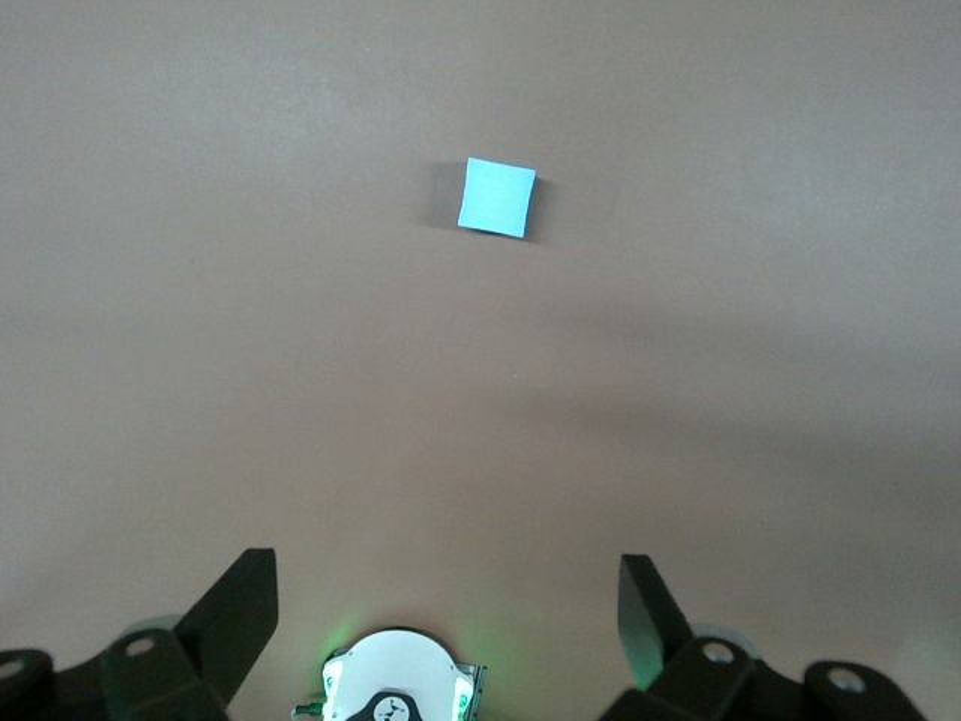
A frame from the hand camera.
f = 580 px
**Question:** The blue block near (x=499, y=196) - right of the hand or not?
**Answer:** Yep

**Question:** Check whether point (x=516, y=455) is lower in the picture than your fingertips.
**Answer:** Nope

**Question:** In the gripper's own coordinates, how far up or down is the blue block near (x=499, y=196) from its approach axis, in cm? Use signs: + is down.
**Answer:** -18

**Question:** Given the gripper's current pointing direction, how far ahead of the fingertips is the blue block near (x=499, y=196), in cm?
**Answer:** 37

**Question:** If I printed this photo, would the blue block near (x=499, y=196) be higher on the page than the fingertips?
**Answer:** Yep

